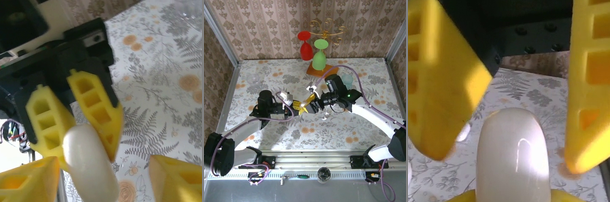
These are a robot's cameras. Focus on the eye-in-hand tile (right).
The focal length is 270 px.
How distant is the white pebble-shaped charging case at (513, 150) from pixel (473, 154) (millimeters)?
364
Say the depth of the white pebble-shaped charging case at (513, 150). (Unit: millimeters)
67
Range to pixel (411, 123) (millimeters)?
97
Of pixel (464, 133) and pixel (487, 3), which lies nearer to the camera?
pixel (487, 3)
